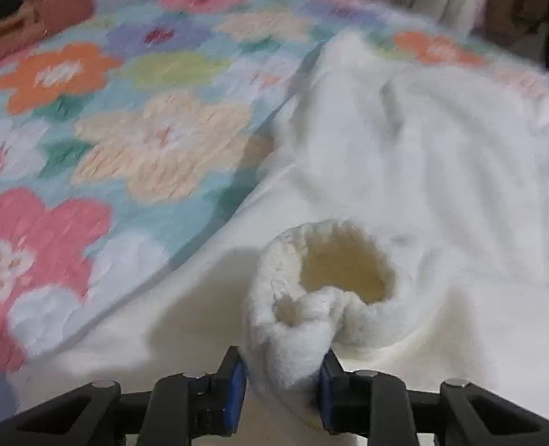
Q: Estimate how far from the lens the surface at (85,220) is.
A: approx. 27.9 centimeters
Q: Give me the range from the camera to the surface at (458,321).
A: approx. 18.8 centimeters
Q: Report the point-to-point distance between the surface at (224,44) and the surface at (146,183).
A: approx. 29.9 centimeters
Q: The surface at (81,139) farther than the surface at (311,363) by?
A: approx. 22.9 centimeters
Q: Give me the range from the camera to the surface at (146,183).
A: approx. 31.1 centimeters
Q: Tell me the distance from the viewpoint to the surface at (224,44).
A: approx. 52.2 centimeters
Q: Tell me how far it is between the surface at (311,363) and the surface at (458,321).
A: approx. 10.8 centimeters
